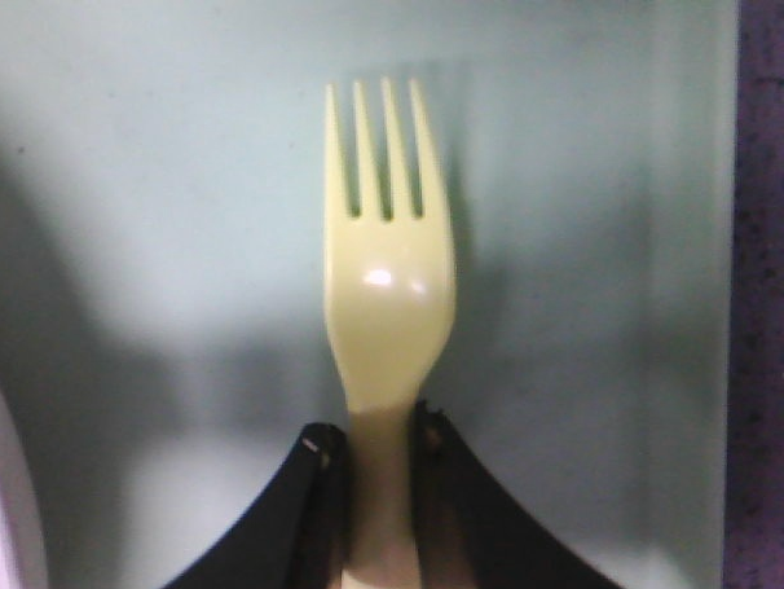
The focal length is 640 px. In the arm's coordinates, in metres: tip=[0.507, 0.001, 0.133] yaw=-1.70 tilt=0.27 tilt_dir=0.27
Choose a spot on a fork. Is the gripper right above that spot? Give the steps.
Fork: at (388, 262)
Where the gripper would land: (382, 470)
Offset right in the picture ≈ 0.002 m
Offset up in the picture ≈ 0.038 m
Picture right, in the arm's axes = (cos(yaw), sin(yaw)) = (cos(-1.70), sin(-1.70)) = (-0.129, -0.992)
Picture up, in the arm's axes = (-sin(yaw), cos(yaw)) = (0.992, -0.129)
Move = offset right * picture right + offset up * picture up = 0.002 * (-0.129, -0.992) + 0.038 * (0.992, -0.129) = (0.037, -0.007) m
Goal = tip + move = (0.507, 0.001) + (0.037, -0.007) = (0.544, -0.006) m
Distance to move = sqrt(0.037^2 + (-0.007)^2) = 0.038 m
Lined up (within 0.02 m)? 0.038 >= 0.02, so no
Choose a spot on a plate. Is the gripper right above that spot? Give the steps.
Plate: at (139, 145)
Where the gripper would land: (382, 470)
Offset right in the picture ≈ -0.046 m
Offset up in the picture ≈ 0.061 m
Picture right, in the arm's axes = (cos(yaw), sin(yaw)) = (cos(-1.70), sin(-1.70)) = (-0.129, -0.992)
Picture up, in the arm's axes = (-sin(yaw), cos(yaw)) = (0.992, -0.129)
Move = offset right * picture right + offset up * picture up = -0.046 * (-0.129, -0.992) + 0.061 * (0.992, -0.129) = (0.066, 0.038) m
Goal = tip + move = (0.507, 0.001) + (0.066, 0.038) = (0.573, 0.039) m
Distance to move = sqrt(0.066^2 + 0.038^2) = 0.076 m
Lined up (within 0.02 m)? 0.076 >= 0.02, so no
